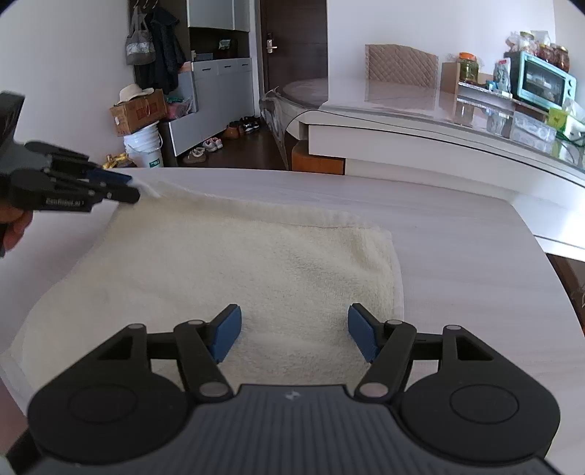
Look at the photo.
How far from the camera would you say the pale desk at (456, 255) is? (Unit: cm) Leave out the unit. 20.7
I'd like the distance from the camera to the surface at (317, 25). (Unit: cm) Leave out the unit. 234.0
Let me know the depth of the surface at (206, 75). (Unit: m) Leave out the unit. 2.057
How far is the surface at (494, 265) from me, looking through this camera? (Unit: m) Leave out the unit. 0.194
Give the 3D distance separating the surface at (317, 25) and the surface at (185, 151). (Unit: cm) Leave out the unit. 211.1
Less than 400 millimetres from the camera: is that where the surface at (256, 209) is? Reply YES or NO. YES
